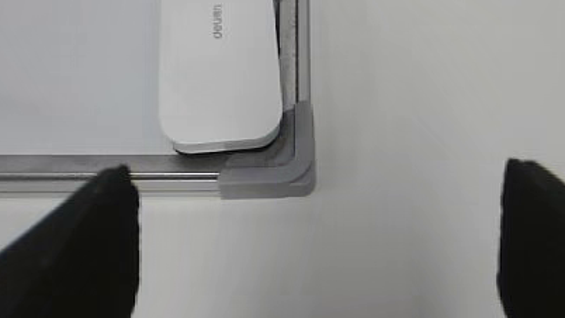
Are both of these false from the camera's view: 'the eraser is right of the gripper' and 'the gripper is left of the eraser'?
yes
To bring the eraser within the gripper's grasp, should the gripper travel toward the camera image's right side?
no
